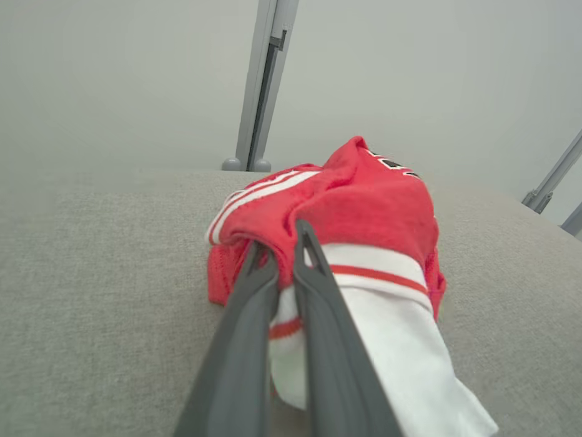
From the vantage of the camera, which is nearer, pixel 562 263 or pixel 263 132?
pixel 562 263

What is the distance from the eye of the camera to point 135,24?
18.35 inches

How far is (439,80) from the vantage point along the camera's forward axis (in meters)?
0.686

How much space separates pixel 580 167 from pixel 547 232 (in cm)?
78.5

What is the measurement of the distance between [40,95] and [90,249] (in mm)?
441

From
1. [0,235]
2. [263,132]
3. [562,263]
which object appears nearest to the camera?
[0,235]

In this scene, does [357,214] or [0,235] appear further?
[0,235]

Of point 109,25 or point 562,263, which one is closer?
point 562,263

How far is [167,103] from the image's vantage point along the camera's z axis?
0.552 m

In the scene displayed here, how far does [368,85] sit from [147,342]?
642 millimetres

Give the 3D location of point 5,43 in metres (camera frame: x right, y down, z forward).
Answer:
(-0.427, -0.262, 0.431)

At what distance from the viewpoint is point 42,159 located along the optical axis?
21.40 inches

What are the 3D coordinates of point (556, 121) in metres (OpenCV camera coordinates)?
(0.789, -0.287, 0.870)

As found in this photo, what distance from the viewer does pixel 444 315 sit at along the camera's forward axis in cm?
24.0

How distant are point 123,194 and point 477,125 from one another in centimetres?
86.3

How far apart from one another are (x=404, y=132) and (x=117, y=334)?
0.745 metres

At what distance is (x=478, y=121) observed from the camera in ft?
2.597

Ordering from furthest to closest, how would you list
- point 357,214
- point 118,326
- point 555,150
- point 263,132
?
1. point 555,150
2. point 263,132
3. point 118,326
4. point 357,214

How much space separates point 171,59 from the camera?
1.679 feet

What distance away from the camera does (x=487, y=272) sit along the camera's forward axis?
30.4 centimetres

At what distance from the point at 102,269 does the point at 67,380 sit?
75mm

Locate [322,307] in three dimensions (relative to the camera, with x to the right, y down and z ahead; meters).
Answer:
(0.008, 0.021, 0.074)

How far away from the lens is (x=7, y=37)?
0.427 meters
